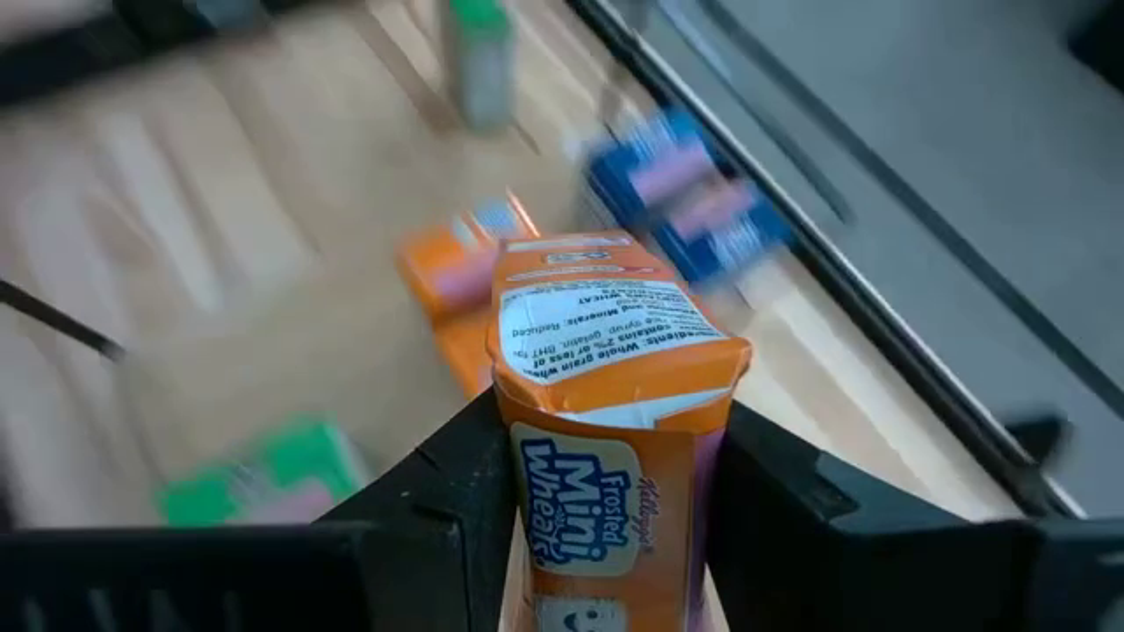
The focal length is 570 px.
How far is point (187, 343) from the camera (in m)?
0.379
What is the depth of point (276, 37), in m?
0.547
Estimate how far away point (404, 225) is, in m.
0.437
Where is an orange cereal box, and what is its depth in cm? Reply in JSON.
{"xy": [619, 366], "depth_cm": 8.0}
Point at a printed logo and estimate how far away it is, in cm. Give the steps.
Location: (580, 473)
Edges: (524, 505), (638, 489)
Size in pixels = √((638 − 524)² + (505 − 489)²) = 115 px
True size ≈ 1.7 cm
Depth = focal length × true size / size in pixels = 570 × 1.7 / 115 = 8.4 cm
